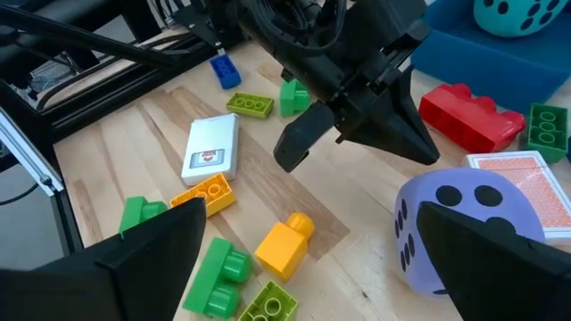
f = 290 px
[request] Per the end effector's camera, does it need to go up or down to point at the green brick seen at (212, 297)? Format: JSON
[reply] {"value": "down"}
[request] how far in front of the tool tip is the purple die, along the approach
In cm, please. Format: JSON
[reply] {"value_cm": 9.4}
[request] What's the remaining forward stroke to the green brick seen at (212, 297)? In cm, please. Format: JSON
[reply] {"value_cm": 9.1}
